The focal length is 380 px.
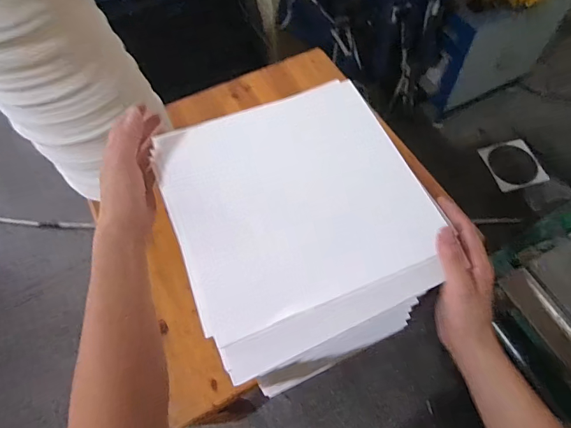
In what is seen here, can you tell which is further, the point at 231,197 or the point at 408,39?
the point at 408,39

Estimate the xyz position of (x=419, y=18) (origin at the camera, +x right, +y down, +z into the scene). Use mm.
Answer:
(535, -778, 1469)

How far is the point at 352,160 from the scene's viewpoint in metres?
0.457

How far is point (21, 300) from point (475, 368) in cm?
183.1

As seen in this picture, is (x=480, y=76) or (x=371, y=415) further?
(x=480, y=76)

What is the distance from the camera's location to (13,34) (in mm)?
654

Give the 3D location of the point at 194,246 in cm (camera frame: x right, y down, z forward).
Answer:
(-9.3, 3.3, 40.2)

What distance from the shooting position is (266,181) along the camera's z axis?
454mm

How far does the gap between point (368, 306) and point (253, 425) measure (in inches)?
45.50

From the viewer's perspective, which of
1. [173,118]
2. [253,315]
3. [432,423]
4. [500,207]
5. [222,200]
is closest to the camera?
[253,315]

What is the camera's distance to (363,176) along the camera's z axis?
0.448 metres

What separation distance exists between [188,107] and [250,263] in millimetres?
772

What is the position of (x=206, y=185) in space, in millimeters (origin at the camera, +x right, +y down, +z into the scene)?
(-86, -32, 433)

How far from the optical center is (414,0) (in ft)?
4.728

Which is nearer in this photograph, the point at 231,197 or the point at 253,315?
the point at 253,315

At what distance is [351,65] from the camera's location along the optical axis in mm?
1491

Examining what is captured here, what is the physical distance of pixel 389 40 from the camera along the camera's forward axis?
60.40 inches

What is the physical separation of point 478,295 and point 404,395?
1.164 metres

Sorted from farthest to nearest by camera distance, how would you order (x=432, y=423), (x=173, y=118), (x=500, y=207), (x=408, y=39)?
(x=500, y=207), (x=408, y=39), (x=432, y=423), (x=173, y=118)

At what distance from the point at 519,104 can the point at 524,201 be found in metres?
0.636

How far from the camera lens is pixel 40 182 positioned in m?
1.857

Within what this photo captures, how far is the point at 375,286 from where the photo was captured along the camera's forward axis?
0.392 m

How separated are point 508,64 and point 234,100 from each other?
1.343 m
